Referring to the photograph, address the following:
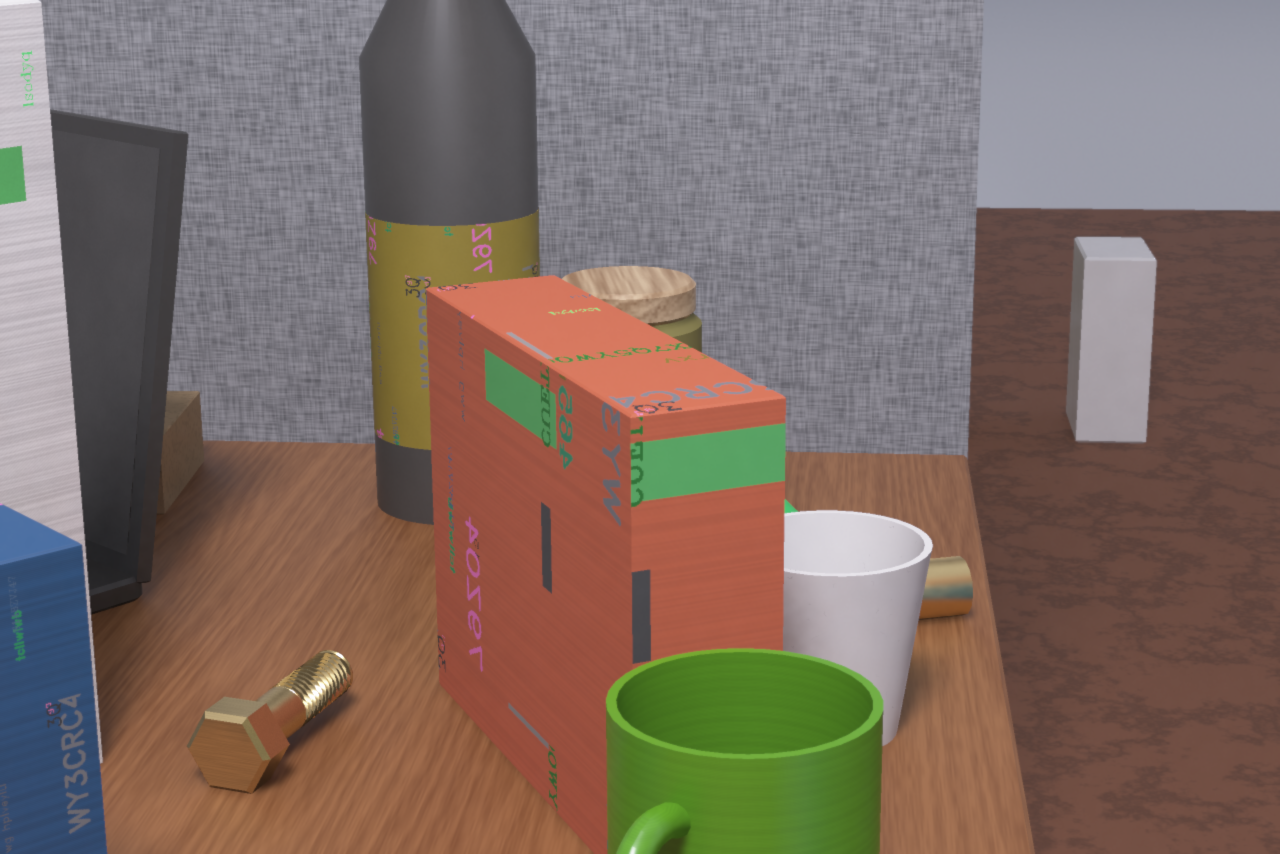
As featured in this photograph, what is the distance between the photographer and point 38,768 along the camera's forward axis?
61.0 centimetres

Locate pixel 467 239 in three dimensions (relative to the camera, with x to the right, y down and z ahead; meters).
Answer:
(-0.085, -0.092, 1.098)

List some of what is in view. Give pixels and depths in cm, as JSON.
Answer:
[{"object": "box", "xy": [589, 518], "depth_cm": 75.4}]

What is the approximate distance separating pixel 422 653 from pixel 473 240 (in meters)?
0.23

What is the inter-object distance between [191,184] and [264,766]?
0.66 metres

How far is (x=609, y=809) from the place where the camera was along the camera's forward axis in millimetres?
648

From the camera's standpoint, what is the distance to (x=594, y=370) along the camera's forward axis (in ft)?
2.50

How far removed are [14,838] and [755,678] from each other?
0.728 feet

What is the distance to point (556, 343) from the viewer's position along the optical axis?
2.626 ft

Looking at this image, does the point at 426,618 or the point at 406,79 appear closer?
the point at 426,618

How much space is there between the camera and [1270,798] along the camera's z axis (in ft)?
7.45

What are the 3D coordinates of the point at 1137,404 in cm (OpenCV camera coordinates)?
(77.0, -3.5, 345.5)

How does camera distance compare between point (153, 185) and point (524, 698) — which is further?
point (153, 185)

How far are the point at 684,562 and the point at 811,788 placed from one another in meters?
0.13

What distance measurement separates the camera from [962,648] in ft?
3.19

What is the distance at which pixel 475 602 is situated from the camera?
2.884 ft

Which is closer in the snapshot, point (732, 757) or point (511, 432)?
point (732, 757)

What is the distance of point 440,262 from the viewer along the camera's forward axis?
3.608 ft
